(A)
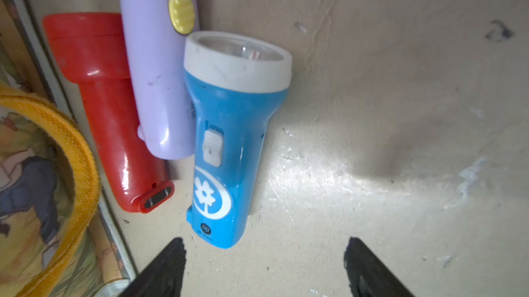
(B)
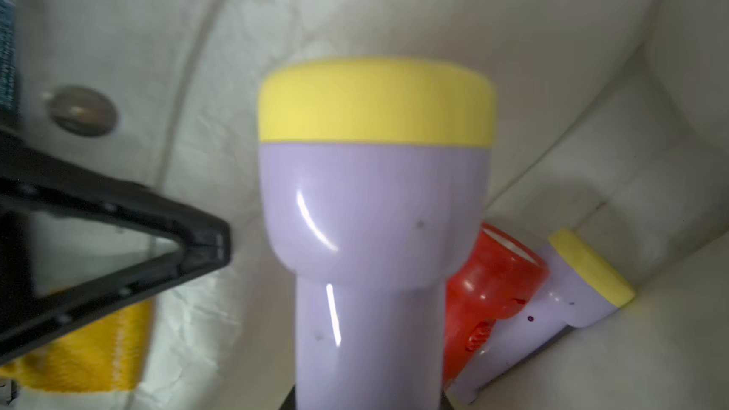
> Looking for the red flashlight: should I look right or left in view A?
left
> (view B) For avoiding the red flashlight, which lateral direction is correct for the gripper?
left
